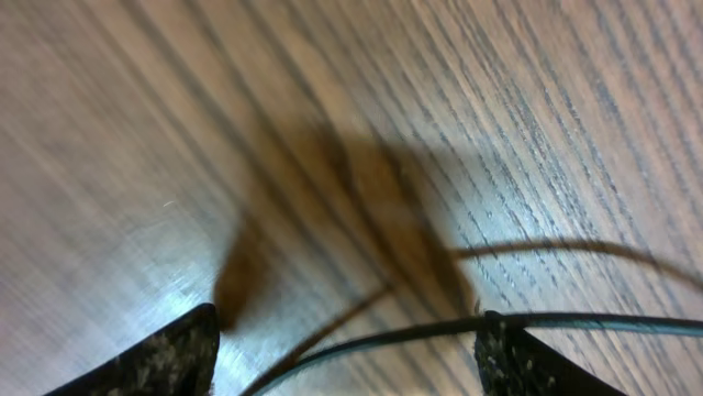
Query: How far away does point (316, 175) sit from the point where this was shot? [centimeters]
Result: Relative to the camera, point (316, 175) sits at a depth of 9.4 centimeters.
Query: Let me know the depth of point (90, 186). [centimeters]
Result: From the lens, point (90, 186) is about 9.3 centimeters away.
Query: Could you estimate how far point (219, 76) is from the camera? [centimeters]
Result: In this image, the depth of point (219, 76) is roughly 8.8 centimeters.
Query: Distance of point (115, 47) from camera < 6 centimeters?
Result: no
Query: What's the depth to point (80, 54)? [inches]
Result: The depth of point (80, 54) is 3.4 inches.
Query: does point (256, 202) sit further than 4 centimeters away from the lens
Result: yes
